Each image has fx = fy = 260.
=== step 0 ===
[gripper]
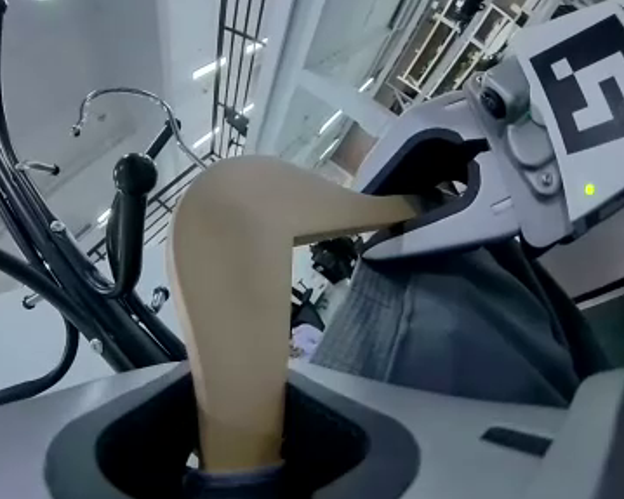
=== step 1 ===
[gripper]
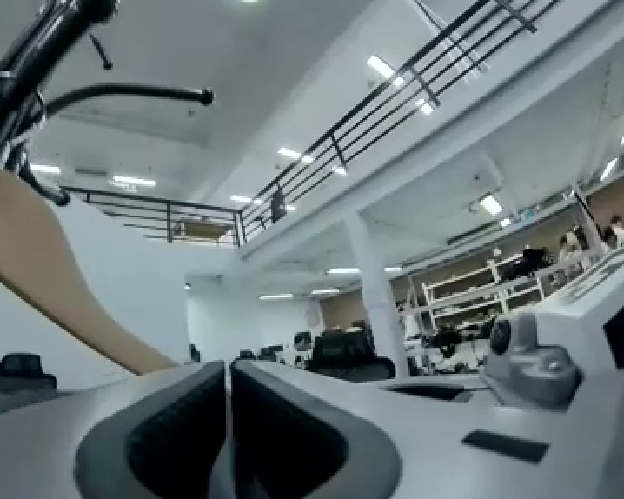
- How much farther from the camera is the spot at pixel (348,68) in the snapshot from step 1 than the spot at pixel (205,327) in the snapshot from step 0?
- 416 cm
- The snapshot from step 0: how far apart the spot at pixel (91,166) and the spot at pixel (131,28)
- approx. 294 cm
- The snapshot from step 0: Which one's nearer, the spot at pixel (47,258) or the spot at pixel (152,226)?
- the spot at pixel (47,258)
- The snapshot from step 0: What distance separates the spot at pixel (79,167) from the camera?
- approx. 375 cm
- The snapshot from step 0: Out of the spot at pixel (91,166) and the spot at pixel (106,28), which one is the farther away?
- the spot at pixel (91,166)
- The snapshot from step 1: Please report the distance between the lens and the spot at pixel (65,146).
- approx. 373 cm
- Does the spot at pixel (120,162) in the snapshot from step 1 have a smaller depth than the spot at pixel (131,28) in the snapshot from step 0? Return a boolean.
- false
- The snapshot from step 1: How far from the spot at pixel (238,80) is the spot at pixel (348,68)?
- approx. 199 cm
